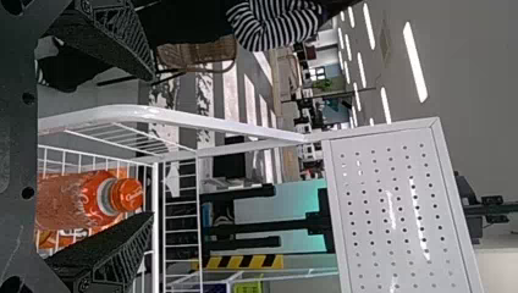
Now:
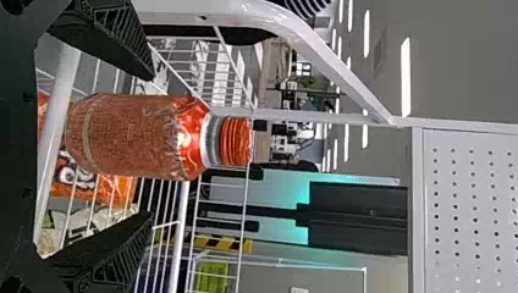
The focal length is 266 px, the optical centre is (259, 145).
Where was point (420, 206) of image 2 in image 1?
[337, 207]
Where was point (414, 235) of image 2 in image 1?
[335, 232]
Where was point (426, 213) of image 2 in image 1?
[342, 211]
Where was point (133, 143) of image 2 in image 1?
[60, 209]
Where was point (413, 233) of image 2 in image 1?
[333, 231]
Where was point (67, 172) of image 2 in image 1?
hidden
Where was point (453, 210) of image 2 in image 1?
[364, 205]
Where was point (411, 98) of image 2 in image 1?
[424, 83]
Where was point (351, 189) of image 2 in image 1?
hidden
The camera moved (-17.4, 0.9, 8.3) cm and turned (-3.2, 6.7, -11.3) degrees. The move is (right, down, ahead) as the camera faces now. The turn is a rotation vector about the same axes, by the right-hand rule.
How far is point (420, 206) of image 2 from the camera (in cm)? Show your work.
In image 1: (337, 207)
Lens distortion: small
With the camera's turn undone = (337, 207) rotated by (3.2, -6.7, 11.3) degrees = (292, 201)
Disparity in x = 292 - 420 = -128 px
Pixels from centre = 292 - 259 = 33 px
Depth = (focal length * move right - pixels from centre * move ahead) / disparity = (266 * (-17.4) - 33 * 8.3) / (-128) = (-4628.4 - 273.9) / (-128) = -4902.3 / (-128) = 38.3 cm
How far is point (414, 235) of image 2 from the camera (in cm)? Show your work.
In image 1: (335, 232)
Lens distortion: small
With the camera's turn undone = (335, 232) rotated by (3.2, -6.7, 11.3) degrees = (285, 224)
Disparity in x = 285 - 414 = -129 px
Pixels from centre = 285 - 259 = 26 px
Depth = (focal length * move right - pixels from centre * move ahead) / disparity = (266 * (-17.4) - 26 * 8.3) / (-129) = (-4628.4 - 215.8) / (-129) = -4844.2 / (-129) = 37.6 cm
